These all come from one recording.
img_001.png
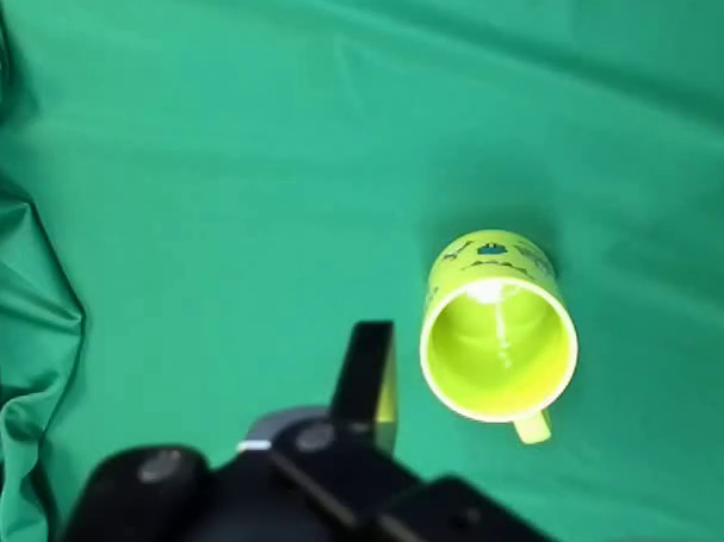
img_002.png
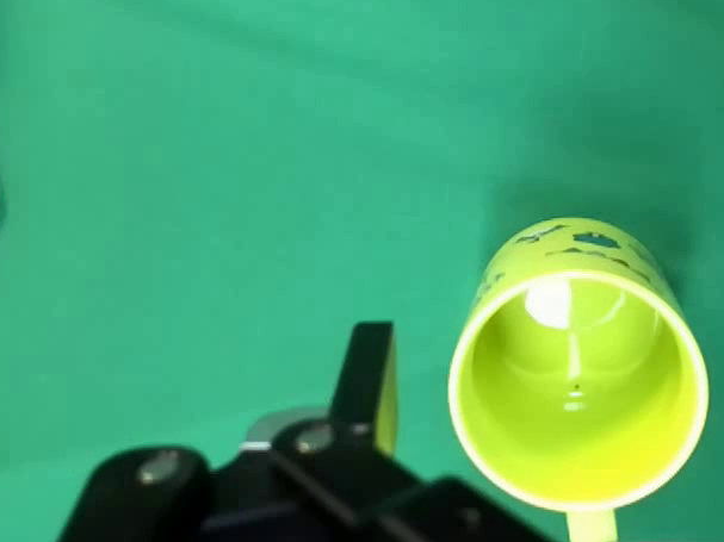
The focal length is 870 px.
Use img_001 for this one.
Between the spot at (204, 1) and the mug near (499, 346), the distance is 272 millimeters.
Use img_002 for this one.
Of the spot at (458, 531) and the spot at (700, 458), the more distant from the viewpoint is the spot at (700, 458).
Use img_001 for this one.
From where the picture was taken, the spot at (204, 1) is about 519 millimeters away.
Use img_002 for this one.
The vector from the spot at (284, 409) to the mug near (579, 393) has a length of 137 millimeters.
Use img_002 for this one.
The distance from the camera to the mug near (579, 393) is 361 millimeters.
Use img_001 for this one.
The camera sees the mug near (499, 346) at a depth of 550 millimeters.
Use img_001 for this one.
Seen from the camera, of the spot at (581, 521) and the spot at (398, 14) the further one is the spot at (581, 521).
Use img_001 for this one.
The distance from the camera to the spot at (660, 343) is 559 millimeters.
